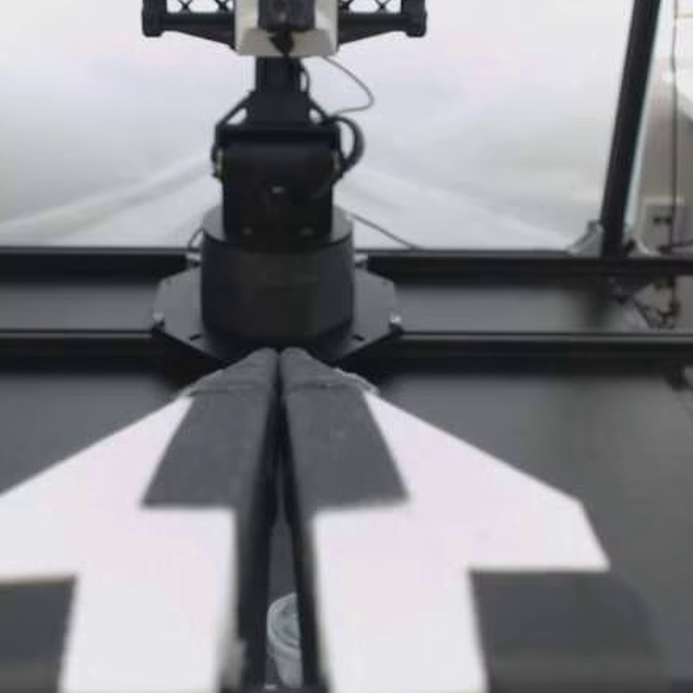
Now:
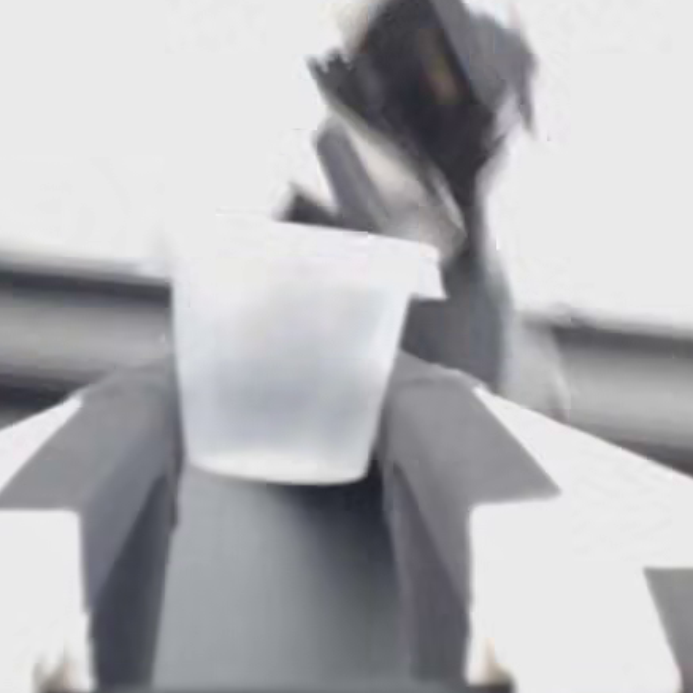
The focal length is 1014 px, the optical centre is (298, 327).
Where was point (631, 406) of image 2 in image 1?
[453, 320]
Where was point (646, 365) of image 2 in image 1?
[464, 288]
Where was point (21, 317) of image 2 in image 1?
out of view
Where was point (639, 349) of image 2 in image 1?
[460, 276]
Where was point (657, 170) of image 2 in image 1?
[467, 133]
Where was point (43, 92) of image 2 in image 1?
out of view
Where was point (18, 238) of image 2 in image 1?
out of view
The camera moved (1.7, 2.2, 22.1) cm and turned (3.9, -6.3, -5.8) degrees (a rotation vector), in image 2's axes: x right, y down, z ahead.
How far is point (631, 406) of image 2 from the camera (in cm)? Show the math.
Match in image 1: (453, 320)
Lens distortion: small
Corrected for the turn = (453, 320) rotated by (-3.9, 6.3, 5.8) degrees = (566, 412)
Shift in x = 566 - 631 = -65 px
Pixels from centre = 566 - 298 = 268 px
Depth = (focal length * move right - pixels from centre * move ahead) / shift = (1014 * 1.7 - 268 * 22.1) / (-65) = (1723.8 - 5922.8) / (-65) = -4199 / (-65) = 64.6 cm
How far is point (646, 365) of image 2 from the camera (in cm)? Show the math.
Match in image 1: (464, 288)
Lens distortion: small
Corrected for the turn = (464, 288) rotated by (-3.9, 6.3, 5.8) degrees = (581, 380)
Shift in x = 581 - 646 = -65 px
Pixels from centre = 581 - 298 = 283 px
Depth = (focal length * move right - pixels from centre * move ahead) / shift = (1014 * 1.7 - 283 * 22.1) / (-65) = (1723.8 - 6254.3) / (-65) = -4530.5 / (-65) = 69.7 cm
